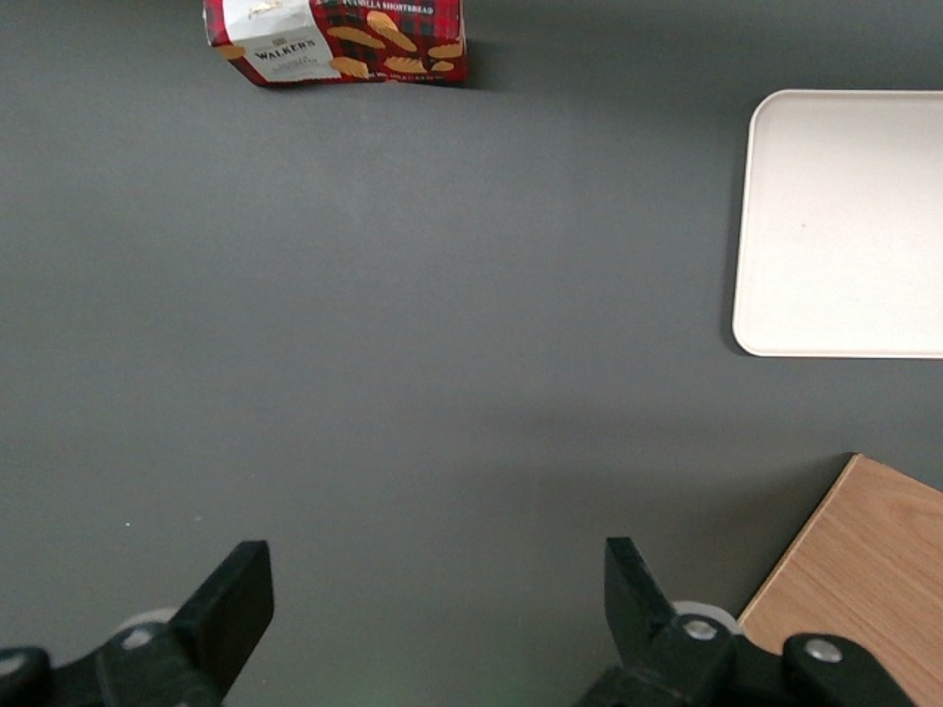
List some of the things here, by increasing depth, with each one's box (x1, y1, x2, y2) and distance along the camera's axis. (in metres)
1. red cookie box: [203, 0, 467, 85]; 0.483 m
2. brown wooden board: [740, 455, 943, 706]; 0.547 m
3. white rectangular tray: [734, 90, 943, 358]; 0.588 m

